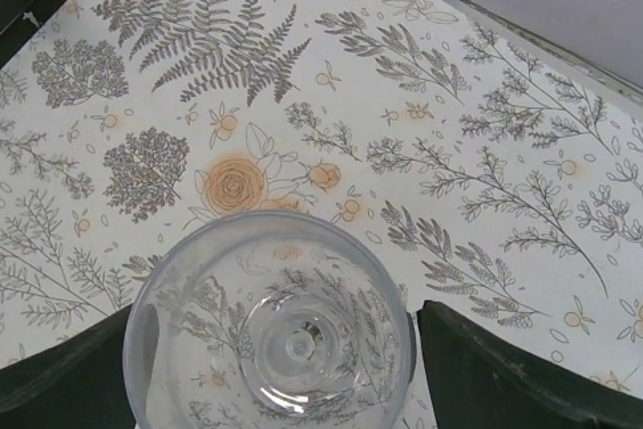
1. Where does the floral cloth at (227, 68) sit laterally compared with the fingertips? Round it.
Around 4 centimetres left.
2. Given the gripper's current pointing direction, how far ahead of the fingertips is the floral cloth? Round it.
Approximately 23 centimetres.
